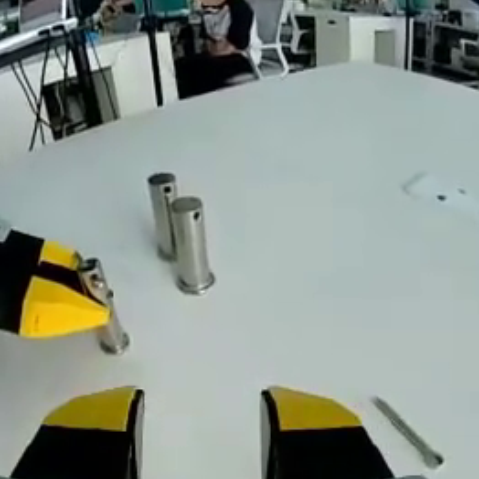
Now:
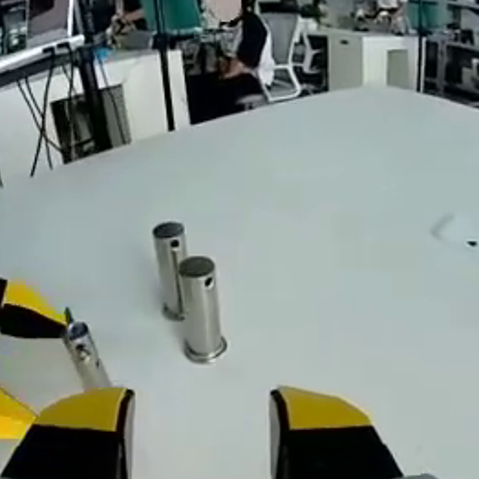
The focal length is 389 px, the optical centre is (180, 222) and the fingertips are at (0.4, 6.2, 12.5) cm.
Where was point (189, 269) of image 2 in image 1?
[179, 206]
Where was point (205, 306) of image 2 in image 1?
[194, 240]
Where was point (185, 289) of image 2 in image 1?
[177, 226]
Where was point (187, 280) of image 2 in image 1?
[178, 217]
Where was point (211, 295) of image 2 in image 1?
[199, 229]
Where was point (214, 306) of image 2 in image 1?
[202, 240]
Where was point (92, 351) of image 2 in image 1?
[103, 279]
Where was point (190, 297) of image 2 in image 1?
[181, 234]
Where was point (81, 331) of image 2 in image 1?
[93, 264]
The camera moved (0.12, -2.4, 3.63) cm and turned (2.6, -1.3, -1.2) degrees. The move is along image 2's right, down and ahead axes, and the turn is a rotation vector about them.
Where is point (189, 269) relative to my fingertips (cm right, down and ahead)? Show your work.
In image 1: (179, 206)
Lens distortion: small
With the camera's turn undone = (179, 206) rotated by (-2.6, 1.3, 1.2) degrees = (188, 224)
Parallax in y = 224 - 269 = -45 px
Pixels from centre = 224 - 222 = 2 px
Depth = (focal length * move down - pixels from centre * move ahead) / parallax = (389 * (-2.4) - 2 * 3.63) / (-45) = (-933.6 - 7.26) / (-45) = -940.86 / (-45) = 20.9 cm
Right of the camera = (x - centre x) * depth / focal length = (189 - 180) * 20.9 / 389 = 0.5 cm
Down from the camera = (y - centre y) * depth / focal length = (269 - 222) * 20.9 / 389 = 2.5 cm
Offset = (right, down, depth) - fingertips = (0.5, 2.5, 20.9) - (0.4, 6.2, 12.5) = (0.1, -3.7, 8.4) cm
Between the fingers? no
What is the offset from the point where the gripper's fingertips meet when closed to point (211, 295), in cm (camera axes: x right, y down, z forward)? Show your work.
In image 1: (199, 229)
Lens distortion: small
With the camera's turn undone = (199, 229) rotated by (-2.6, 1.3, 1.2) degrees = (208, 247)
Parallax in y = 247 - 295 = -48 px
Pixels from centre = 247 - 222 = 25 px
Depth = (focal length * move down - pixels from centre * move ahead) / parallax = (389 * (-2.4) - 25 * 3.63) / (-48) = (-933.6 - 90.75) / (-48) = -1024.35 / (-48) = 21.3 cm
Right of the camera = (x - centre x) * depth / focal length = (211 - 180) * 21.3 / 389 = 1.7 cm
Down from the camera = (y - centre y) * depth / focal length = (295 - 222) * 21.3 / 389 = 4.0 cm
Offset = (right, down, depth) - fingertips = (1.7, 4.0, 21.3) - (0.4, 6.2, 12.5) = (1.3, -2.2, 8.8) cm
Between the fingers? no
